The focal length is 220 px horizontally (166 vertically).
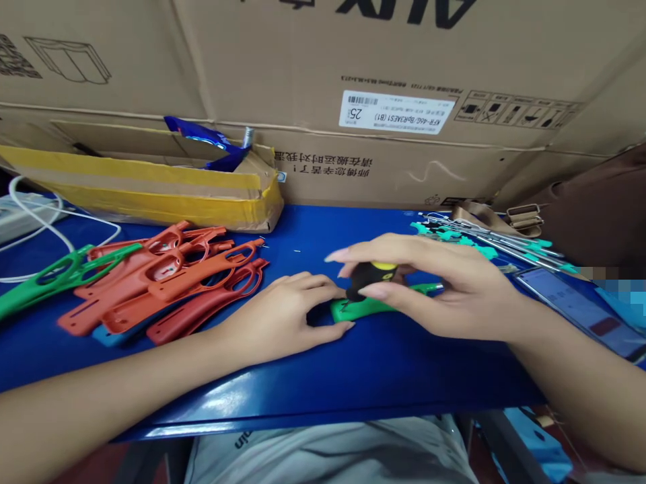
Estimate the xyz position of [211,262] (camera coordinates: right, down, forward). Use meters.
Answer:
(-0.140, 0.035, 0.281)

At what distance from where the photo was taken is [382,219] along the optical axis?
17.16 inches

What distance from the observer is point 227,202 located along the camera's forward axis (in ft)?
0.92

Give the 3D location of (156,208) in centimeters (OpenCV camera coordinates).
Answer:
(-22.3, -5.9, 30.3)

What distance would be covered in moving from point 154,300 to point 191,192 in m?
0.17

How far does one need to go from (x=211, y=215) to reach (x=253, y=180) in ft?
0.34

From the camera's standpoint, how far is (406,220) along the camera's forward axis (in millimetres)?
432

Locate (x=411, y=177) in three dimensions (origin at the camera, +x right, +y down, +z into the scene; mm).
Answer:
(160, -152, 379)

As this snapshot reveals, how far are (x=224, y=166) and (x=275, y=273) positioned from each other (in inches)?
7.36

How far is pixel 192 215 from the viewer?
0.31 meters

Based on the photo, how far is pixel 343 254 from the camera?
0.12 meters

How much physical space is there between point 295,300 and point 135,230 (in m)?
0.33

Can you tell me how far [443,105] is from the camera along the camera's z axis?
27.2 centimetres

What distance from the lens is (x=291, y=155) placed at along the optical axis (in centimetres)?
33.9

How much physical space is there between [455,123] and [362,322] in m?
0.37

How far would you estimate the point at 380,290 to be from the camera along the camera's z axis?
128 millimetres

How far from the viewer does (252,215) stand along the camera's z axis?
1.001 ft

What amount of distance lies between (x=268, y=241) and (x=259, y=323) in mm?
190
